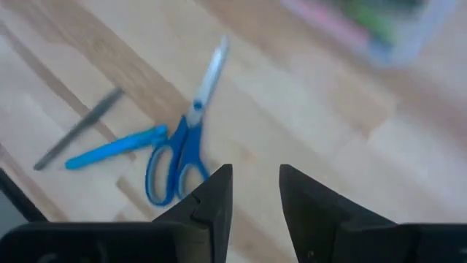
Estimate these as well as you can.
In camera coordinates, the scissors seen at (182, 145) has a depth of 26 cm.
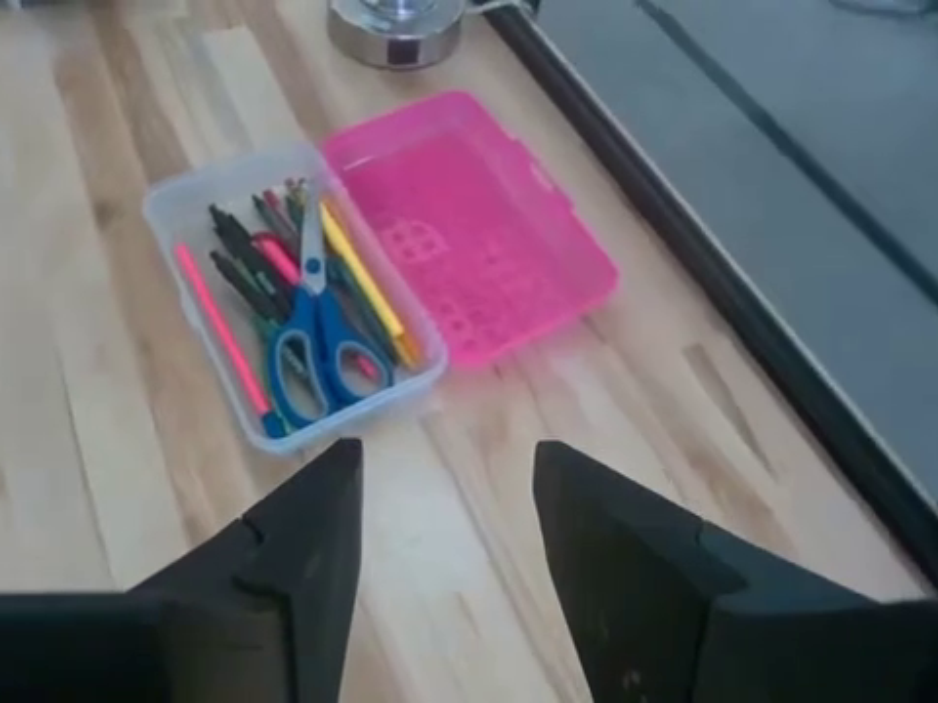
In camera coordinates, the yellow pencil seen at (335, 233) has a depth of 45 cm.
